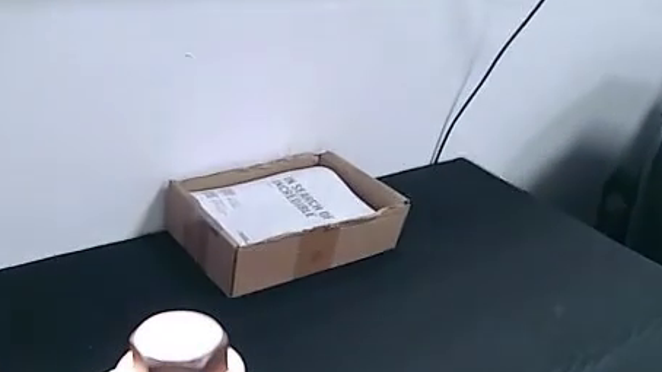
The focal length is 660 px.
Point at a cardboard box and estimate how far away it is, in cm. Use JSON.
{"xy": [241, 270], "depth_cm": 49.7}
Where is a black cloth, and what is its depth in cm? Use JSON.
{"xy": [511, 365], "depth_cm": 50.1}
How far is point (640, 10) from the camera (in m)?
0.857
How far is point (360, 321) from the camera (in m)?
0.516
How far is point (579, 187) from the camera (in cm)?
104.0
